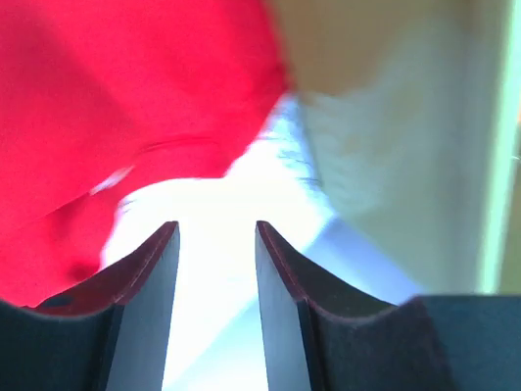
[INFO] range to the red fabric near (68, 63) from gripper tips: 12 cm
